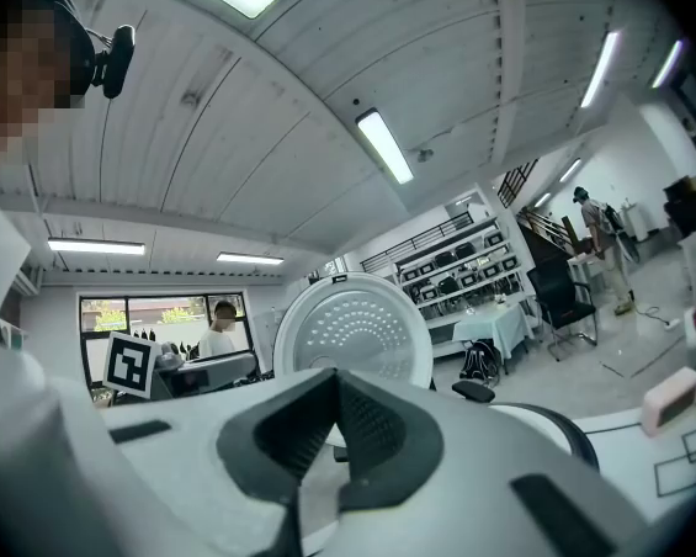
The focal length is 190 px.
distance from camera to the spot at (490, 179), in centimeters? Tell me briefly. The distance between the lens and the spot at (490, 179) is 261.6 cm.
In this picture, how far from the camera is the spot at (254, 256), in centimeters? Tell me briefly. The z-distance from the camera to the spot at (254, 256) is 286.2 cm.
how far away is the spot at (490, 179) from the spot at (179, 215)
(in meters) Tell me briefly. A string stretched from the spot at (179, 215) to the spot at (490, 179) would measure 4.719 m.
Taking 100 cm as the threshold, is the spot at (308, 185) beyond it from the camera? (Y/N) Y
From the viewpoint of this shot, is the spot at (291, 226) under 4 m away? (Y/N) Y
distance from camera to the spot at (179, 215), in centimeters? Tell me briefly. In camera coordinates, the spot at (179, 215) has a depth of 168.3 cm.
